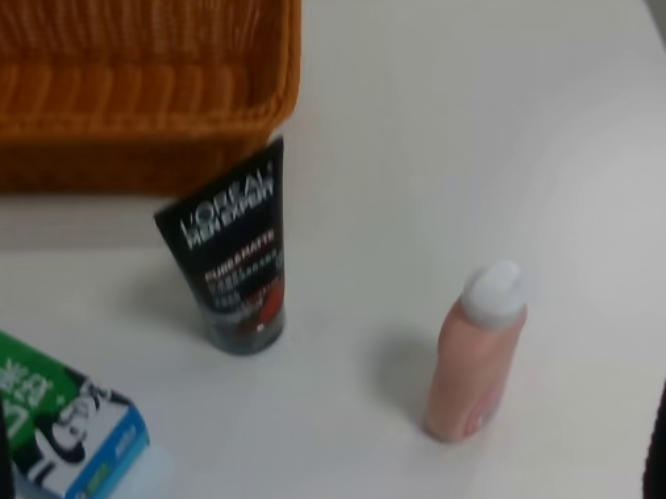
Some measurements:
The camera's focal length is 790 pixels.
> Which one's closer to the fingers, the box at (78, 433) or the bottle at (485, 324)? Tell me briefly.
closer: the bottle
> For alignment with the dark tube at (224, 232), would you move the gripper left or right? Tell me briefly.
My answer: left.
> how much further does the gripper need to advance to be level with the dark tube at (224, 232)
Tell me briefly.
Around 28 centimeters forward.
